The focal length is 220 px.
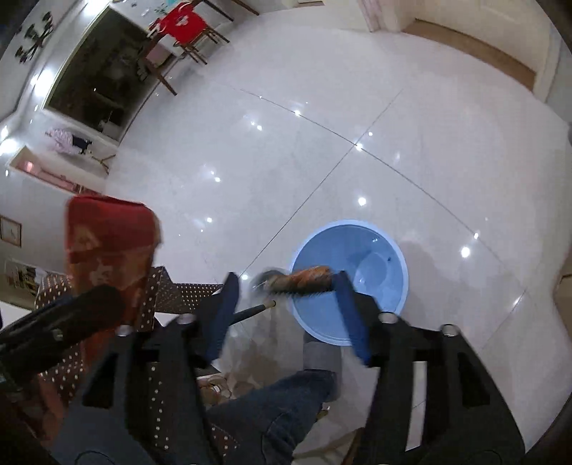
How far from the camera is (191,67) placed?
86.51 inches

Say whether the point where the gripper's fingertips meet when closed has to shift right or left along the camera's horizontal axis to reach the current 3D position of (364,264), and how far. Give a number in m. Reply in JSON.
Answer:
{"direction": "right", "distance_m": 0.221}

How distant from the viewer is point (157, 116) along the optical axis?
2193mm

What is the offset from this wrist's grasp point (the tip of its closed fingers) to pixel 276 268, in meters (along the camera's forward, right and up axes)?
(0.713, -0.042, -0.141)

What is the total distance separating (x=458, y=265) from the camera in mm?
524

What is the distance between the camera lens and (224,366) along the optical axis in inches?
32.79

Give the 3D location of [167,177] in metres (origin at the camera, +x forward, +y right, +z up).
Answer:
(1.511, -0.922, 0.339)

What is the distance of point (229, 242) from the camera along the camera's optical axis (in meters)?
0.998

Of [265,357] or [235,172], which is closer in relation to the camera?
[265,357]

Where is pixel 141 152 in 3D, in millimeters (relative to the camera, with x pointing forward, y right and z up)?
(2120, -1718, 819)

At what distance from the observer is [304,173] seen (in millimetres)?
888

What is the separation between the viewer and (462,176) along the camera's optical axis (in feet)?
1.874

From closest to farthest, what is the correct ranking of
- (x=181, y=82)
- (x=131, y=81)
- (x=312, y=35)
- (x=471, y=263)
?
(x=471, y=263)
(x=312, y=35)
(x=181, y=82)
(x=131, y=81)

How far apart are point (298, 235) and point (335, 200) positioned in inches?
7.41

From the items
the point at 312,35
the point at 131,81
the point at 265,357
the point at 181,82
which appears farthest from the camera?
the point at 131,81

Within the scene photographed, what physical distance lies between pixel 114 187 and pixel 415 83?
3.549 metres

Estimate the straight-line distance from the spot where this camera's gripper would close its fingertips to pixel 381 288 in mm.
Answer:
523

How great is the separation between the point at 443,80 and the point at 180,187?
1.640 m

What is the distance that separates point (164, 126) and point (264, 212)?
1812 mm

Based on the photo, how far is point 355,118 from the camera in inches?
32.70

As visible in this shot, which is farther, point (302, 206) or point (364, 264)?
point (302, 206)

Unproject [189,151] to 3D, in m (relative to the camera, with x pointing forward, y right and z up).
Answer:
(1.423, -0.697, 0.500)

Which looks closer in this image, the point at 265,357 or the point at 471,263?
the point at 471,263

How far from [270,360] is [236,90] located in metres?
1.620

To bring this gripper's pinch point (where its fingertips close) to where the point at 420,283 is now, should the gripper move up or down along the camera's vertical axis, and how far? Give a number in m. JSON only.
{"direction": "down", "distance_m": 0.152}

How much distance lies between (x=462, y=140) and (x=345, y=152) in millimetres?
481

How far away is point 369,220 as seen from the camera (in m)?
0.711
